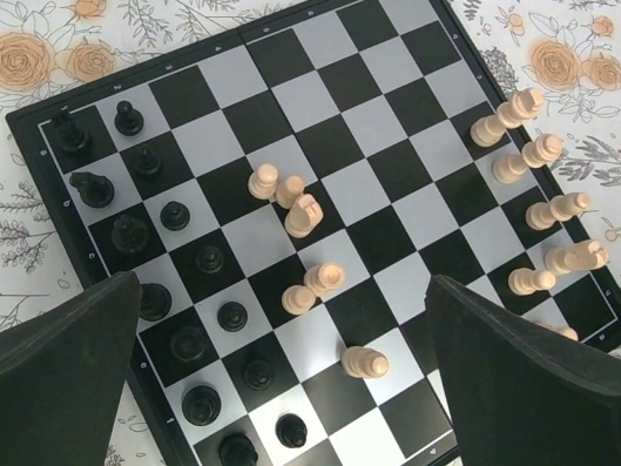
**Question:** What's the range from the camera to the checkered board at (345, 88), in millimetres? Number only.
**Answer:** 310

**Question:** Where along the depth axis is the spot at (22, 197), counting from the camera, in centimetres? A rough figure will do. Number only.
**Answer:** 28

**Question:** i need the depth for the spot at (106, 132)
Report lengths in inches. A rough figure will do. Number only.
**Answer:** 11

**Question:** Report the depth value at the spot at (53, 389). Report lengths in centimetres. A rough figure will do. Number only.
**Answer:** 9

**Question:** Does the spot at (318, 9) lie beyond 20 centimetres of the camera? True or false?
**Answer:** true

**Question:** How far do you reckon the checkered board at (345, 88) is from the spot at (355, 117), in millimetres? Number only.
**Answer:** 20

